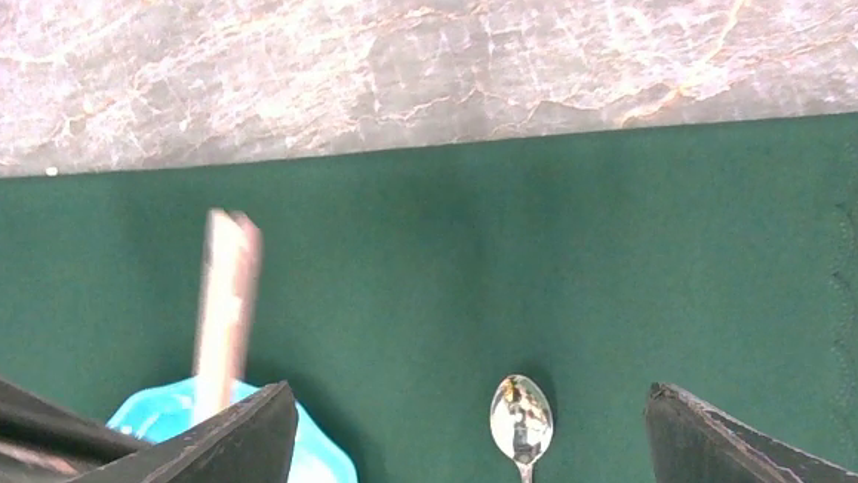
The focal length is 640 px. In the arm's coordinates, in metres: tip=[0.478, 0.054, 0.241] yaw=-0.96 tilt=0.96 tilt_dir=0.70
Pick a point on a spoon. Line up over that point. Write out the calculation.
Spoon: pixel (519, 418)
Spot straight below the gripper: (521, 380)
Offset right in the picture ~ -0.001 m
Offset up in the picture ~ -0.021 m
Picture right, in the arm's axes = (cos(yaw), sin(yaw)) = (cos(-0.96), sin(-0.96)) = (0.574, -0.819)
Picture up, in the arm's axes = (-sin(yaw), cos(yaw)) = (0.819, 0.574)
Move = offset right * picture right + offset up * picture up = -0.001 * (0.574, -0.819) + (-0.021) * (0.819, 0.574) = (-0.018, -0.011) m
Goal = tip + move = (0.478, 0.054) + (-0.018, -0.011) = (0.460, 0.043) m
Distance to move = sqrt((-0.018)**2 + (-0.011)**2) = 0.021 m
Lined up before the move (within 0.02 m)? 0.021 >= 0.02, so no
